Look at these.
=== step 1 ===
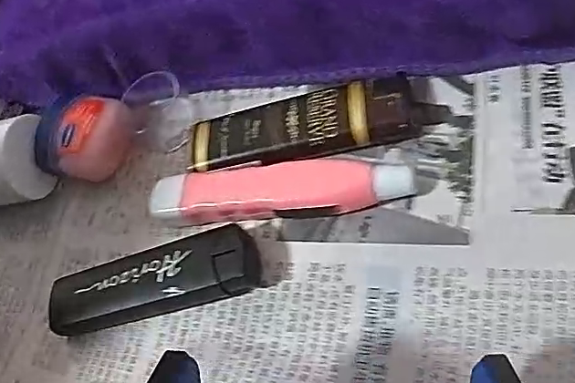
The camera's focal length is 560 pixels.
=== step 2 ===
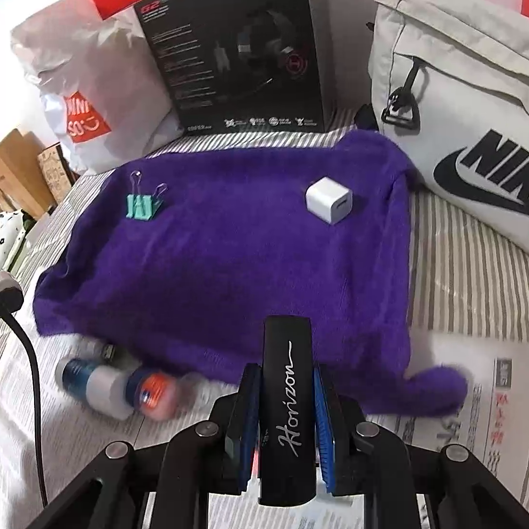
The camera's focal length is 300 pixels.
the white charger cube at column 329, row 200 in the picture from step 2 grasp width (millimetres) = 41
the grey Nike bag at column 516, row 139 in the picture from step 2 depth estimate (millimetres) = 143
